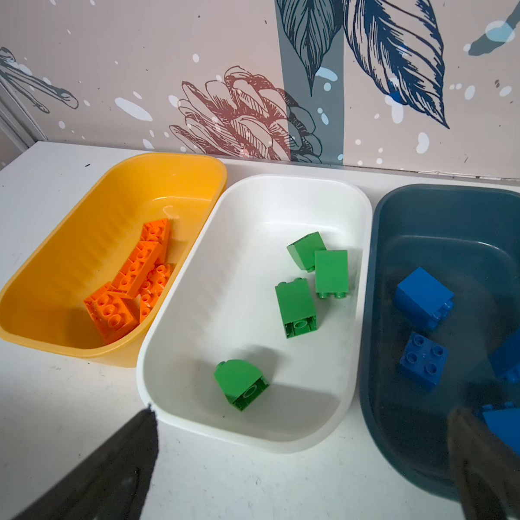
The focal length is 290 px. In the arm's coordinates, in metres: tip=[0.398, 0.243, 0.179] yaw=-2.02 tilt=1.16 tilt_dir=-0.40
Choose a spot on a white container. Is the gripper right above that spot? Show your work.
White container: pixel (177, 360)
Going straight down, the gripper lands at: (324, 474)
Offset right in the image ≈ -0.121 m
Offset up in the image ≈ 0.075 m
Image right, in the arm's axes = (cos(yaw), sin(yaw)) = (cos(-2.02), sin(-2.02)) = (-0.434, -0.901)
Image up, in the arm's axes = (-sin(yaw), cos(yaw)) = (0.901, -0.434)
Move = offset right · image right + offset up · image up = -0.121 · (-0.434, -0.901) + 0.075 · (0.901, -0.434) = (0.120, 0.076) m
Goal = tip + move = (0.398, 0.243) + (0.120, 0.076) = (0.518, 0.319) m
Distance to move = √(0.120² + 0.076²) = 0.142 m
Lined up (within 0.02 m)? 0.142 ≥ 0.02, so no
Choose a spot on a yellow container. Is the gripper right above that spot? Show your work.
Yellow container: pixel (23, 278)
Going straight down, the gripper lands at: (324, 474)
Offset right in the image ≈ -0.281 m
Offset up in the image ≈ 0.144 m
Image right, in the arm's axes = (cos(yaw), sin(yaw)) = (cos(-2.02), sin(-2.02)) = (-0.434, -0.901)
Image up, in the arm's axes = (-sin(yaw), cos(yaw)) = (0.901, -0.434)
Move = offset right · image right + offset up · image up = -0.281 · (-0.434, -0.901) + 0.144 · (0.901, -0.434) = (0.252, 0.191) m
Goal = tip + move = (0.398, 0.243) + (0.252, 0.191) = (0.650, 0.434) m
Distance to move = √(0.252² + 0.191²) = 0.316 m
Lined up (within 0.02 m)? 0.316 ≥ 0.02, so no
